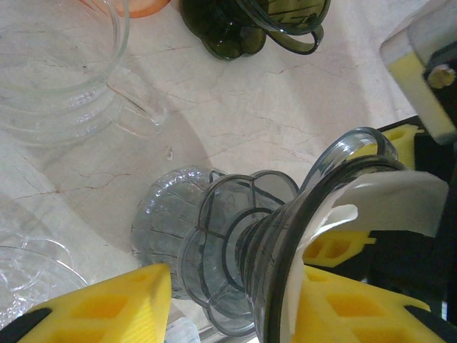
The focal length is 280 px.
Query: Determine the lateral and vertical displacement of the end effector required to align it with the white coffee filter at pixel (378, 204) in the gripper frame.
Result: Right by 5.5 centimeters; up by 1.8 centimeters.
Query: From the wrist camera view, how far is the grey dripper at pixel (235, 250) from the fingertips?
Result: 5.9 centimeters.
Query: In this picture, how far from the camera is the white coffee filter at pixel (378, 204)?
Result: 10.0 centimeters.
